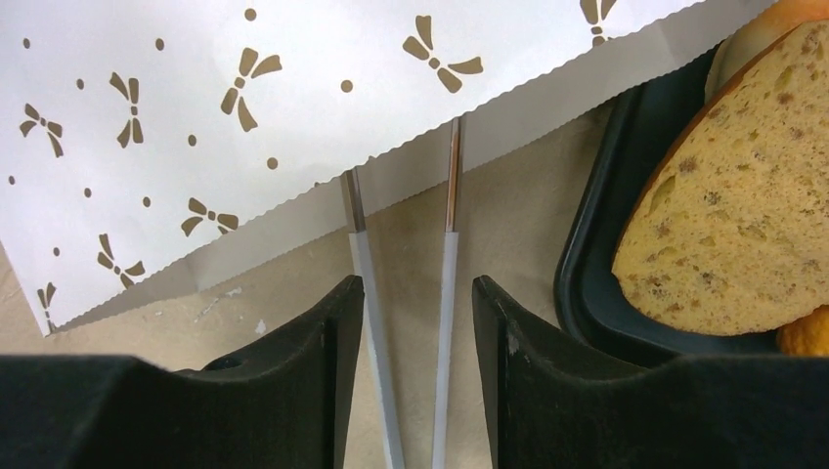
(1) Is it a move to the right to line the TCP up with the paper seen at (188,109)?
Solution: no
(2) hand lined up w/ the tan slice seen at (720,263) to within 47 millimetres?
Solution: no
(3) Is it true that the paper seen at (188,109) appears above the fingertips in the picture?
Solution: yes
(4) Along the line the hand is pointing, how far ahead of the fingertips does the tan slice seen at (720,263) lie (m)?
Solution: around 0.010 metres
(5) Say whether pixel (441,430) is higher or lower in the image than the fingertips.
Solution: lower
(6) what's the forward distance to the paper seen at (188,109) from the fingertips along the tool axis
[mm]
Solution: around 10 millimetres
